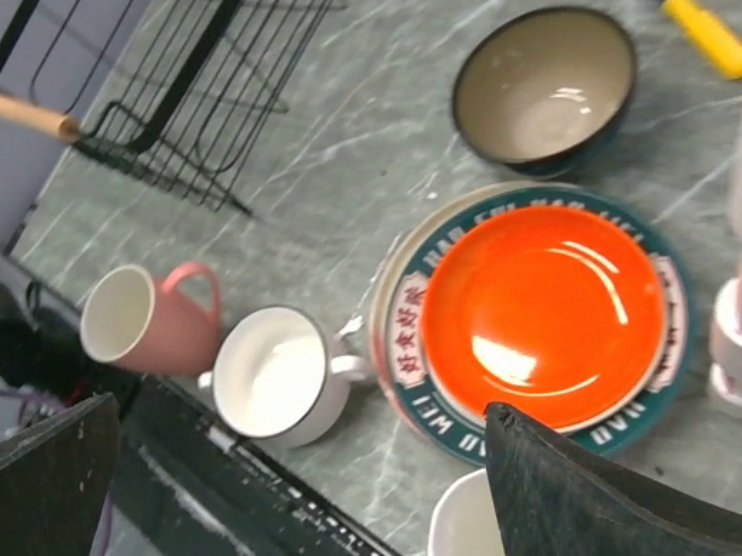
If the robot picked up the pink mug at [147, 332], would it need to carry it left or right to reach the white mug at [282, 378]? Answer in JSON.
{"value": "right"}
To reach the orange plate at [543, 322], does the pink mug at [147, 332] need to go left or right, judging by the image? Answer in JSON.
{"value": "right"}
